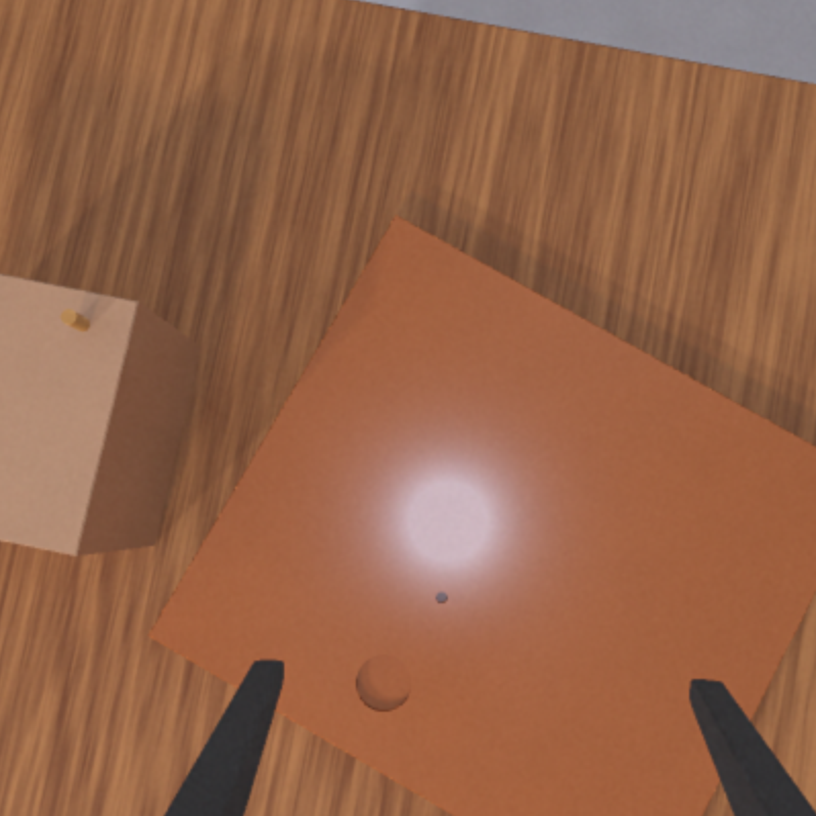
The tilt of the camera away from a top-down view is 7°.
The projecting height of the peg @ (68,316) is 1cm.
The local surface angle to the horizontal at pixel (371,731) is 0°.
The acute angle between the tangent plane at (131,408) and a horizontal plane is 90°.
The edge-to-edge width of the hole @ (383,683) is 2cm.
